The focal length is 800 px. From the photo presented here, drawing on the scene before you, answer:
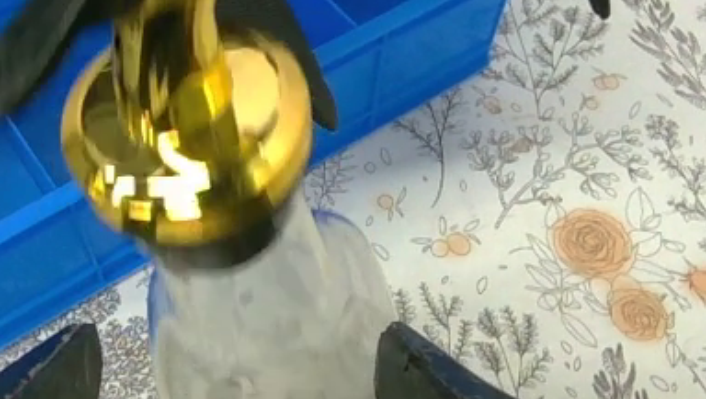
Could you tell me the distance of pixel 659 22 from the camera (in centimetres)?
50.0

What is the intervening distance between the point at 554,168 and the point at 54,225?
0.849 feet

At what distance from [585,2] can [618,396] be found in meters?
0.247

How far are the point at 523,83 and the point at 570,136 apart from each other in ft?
0.139

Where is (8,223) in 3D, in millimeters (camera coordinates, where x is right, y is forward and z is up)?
(-134, 293, -9)

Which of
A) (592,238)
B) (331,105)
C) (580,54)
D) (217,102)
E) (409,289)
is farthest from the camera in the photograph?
(580,54)

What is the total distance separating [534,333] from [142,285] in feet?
0.614

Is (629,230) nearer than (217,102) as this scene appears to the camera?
No

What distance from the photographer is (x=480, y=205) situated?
0.420 meters

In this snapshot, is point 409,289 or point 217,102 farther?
point 409,289

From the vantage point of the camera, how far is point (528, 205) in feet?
1.384

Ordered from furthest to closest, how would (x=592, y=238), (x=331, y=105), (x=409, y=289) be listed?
(x=592, y=238)
(x=409, y=289)
(x=331, y=105)

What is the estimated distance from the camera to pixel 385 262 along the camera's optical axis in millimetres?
396

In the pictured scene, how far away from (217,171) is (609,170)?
355 millimetres

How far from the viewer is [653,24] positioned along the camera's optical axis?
49.9cm

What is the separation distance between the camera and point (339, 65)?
36.3 centimetres

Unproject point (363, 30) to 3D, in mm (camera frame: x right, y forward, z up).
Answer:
(3, 363, 75)

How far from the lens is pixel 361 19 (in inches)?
18.95

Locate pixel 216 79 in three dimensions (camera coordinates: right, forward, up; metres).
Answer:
(-0.021, 0.118, 0.018)

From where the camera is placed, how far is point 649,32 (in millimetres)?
496

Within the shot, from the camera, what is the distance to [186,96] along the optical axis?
116 millimetres

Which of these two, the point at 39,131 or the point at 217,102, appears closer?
the point at 217,102
